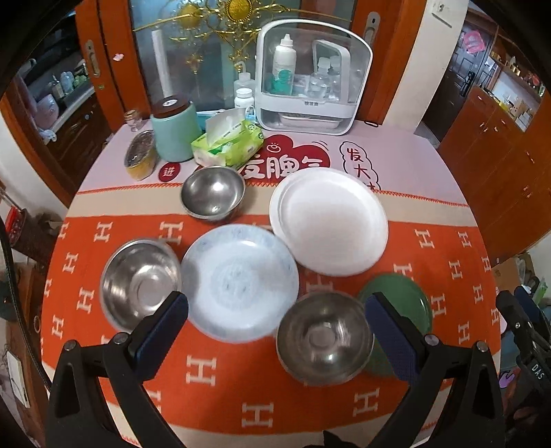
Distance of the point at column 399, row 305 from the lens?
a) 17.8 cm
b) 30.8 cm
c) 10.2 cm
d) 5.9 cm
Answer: b)
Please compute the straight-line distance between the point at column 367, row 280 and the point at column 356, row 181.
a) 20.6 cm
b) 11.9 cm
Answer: a)
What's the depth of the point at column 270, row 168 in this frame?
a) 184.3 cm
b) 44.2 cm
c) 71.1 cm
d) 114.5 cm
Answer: b)
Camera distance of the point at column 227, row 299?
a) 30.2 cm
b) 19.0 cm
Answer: a)
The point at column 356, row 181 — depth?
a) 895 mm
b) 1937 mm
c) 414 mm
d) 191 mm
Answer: c)
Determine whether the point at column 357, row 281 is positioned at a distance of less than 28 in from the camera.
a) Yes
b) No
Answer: a)
